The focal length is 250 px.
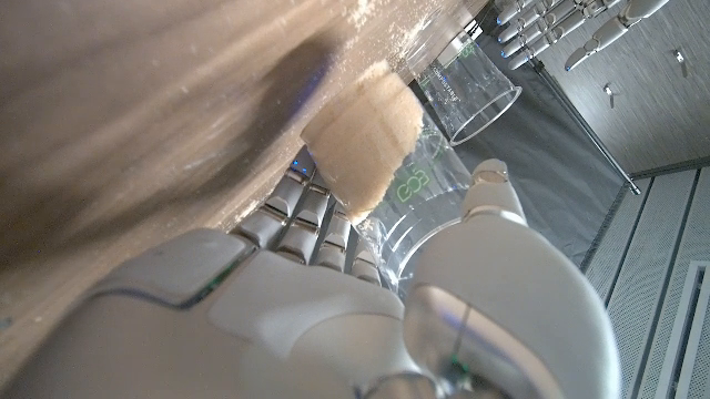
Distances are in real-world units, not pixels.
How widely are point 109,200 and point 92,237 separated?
0.023 metres

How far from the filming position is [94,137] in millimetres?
67

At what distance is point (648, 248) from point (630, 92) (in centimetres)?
99.3

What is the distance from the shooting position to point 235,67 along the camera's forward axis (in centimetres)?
9.0

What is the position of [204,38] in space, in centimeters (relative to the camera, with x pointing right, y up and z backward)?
(-4.5, 4.5, -7.1)

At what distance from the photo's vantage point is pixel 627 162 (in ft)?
6.572

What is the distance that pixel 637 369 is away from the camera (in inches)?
47.63

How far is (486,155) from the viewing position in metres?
0.816

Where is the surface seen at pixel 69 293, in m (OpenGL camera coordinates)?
(-0.139, -0.037, -0.118)

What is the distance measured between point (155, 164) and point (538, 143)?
1113 millimetres

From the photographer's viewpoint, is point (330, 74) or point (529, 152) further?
point (529, 152)

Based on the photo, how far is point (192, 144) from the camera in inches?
4.14

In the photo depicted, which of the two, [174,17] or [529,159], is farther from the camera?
[529,159]

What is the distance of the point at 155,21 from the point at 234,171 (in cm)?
11.6

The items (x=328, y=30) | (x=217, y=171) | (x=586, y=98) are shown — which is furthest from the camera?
(x=586, y=98)

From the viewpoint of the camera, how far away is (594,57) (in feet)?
5.550

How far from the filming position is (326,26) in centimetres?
11.9
